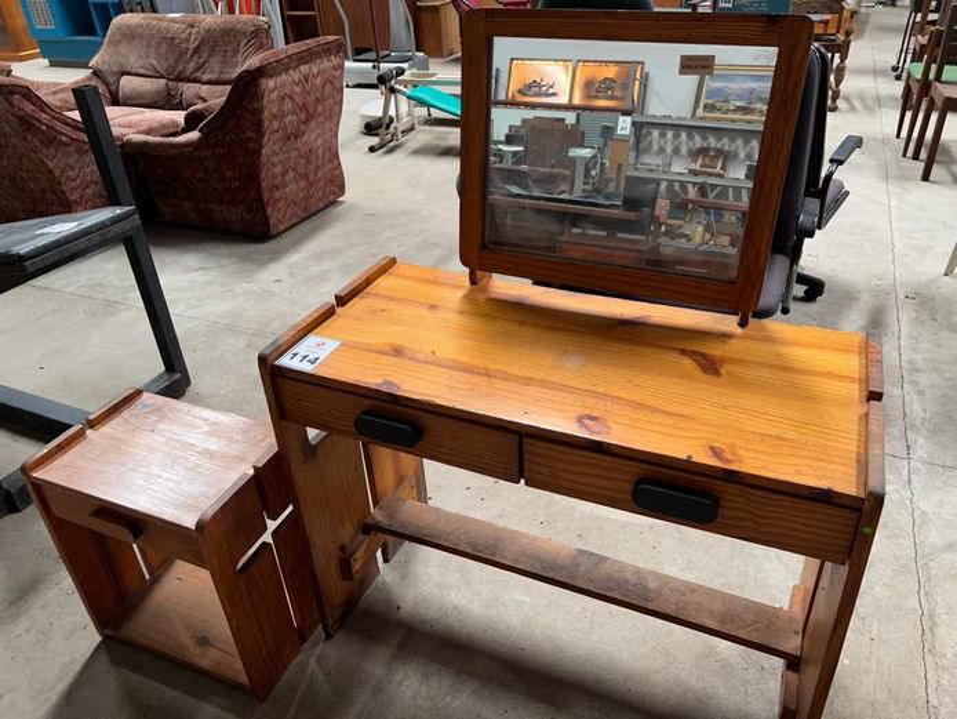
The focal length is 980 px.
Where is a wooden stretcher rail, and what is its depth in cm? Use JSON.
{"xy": [592, 577], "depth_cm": 180.0}
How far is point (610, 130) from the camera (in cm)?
152.8
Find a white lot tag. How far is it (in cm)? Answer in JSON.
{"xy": [308, 352], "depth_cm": 159.3}
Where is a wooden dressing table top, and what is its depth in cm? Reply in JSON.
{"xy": [615, 376], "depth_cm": 151.6}
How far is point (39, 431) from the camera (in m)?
2.654
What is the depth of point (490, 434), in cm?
146.0
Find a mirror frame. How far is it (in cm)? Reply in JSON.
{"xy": [633, 32], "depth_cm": 144.8}
